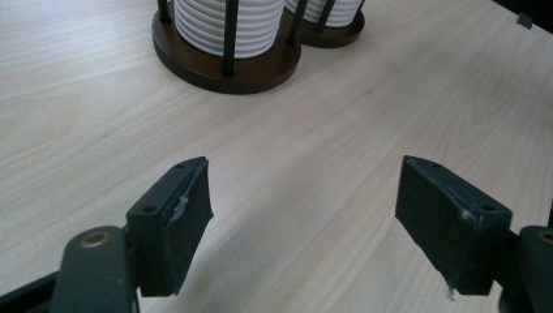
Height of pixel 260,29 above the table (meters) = 0.033
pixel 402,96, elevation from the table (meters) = 0.000
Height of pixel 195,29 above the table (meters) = 0.025
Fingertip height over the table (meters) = 0.041
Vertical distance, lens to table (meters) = 0.133
